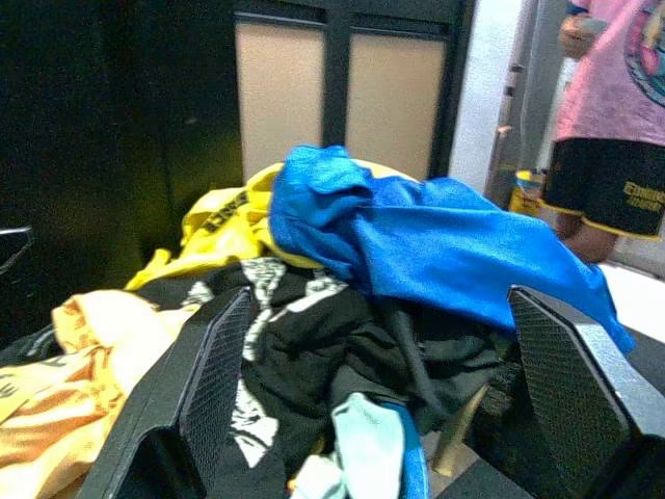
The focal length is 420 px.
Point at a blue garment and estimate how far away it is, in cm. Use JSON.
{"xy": [437, 244], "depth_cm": 29.9}
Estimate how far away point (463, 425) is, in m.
0.293
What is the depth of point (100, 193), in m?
0.382
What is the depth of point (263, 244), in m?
0.374
